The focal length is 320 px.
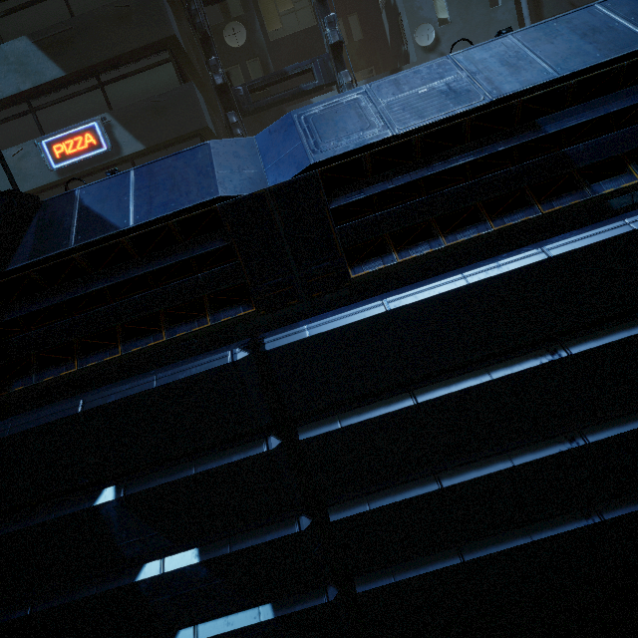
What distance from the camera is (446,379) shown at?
3105 mm

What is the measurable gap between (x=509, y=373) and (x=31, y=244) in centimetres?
500

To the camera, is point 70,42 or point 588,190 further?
point 70,42

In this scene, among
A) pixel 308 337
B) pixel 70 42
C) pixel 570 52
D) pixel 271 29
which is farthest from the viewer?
pixel 271 29

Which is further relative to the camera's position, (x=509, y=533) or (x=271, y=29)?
(x=271, y=29)

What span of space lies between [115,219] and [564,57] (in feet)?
15.7

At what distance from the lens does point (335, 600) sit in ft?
11.3

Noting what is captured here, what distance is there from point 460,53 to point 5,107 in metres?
15.7

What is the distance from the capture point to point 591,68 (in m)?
3.04

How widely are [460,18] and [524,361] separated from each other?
17.3 meters

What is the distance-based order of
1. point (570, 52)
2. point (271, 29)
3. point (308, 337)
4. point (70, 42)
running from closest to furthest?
point (308, 337), point (570, 52), point (70, 42), point (271, 29)

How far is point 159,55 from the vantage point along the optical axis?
11.2m

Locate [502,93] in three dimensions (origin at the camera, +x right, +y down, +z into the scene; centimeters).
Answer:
(177, -217, 307)

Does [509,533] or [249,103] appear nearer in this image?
[509,533]

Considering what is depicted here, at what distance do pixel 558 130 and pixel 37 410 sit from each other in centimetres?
589

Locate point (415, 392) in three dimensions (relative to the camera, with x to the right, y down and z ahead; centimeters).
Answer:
(93, 71, 309)

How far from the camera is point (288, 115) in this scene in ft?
11.6

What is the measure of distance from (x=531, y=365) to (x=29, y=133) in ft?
55.2

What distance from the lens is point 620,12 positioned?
327 centimetres

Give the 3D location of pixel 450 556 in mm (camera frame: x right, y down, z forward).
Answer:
(1396, 2531, 3396)

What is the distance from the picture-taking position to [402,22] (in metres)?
14.3

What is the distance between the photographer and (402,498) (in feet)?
10.5

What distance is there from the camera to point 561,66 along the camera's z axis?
3.09 meters
